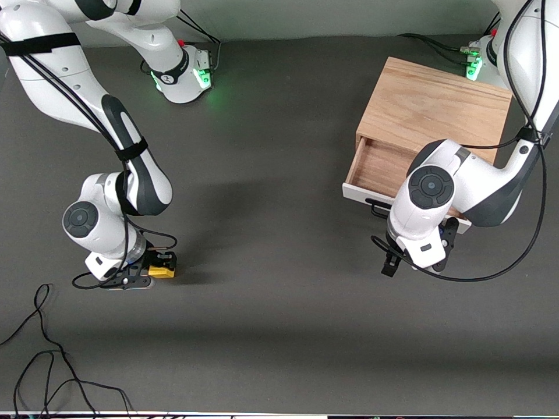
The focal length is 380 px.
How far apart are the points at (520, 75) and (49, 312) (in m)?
1.26
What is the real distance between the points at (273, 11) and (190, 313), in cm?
97.9
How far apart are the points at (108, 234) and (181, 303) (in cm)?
35.4
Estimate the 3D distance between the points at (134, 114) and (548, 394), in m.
1.45
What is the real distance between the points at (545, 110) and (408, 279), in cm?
58.0
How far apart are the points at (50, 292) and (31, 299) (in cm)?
5.4
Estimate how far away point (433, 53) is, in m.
1.29
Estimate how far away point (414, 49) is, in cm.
130.7
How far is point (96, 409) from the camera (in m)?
0.95
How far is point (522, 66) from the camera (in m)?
0.58
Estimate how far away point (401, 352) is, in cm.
97.0
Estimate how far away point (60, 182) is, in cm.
119.1
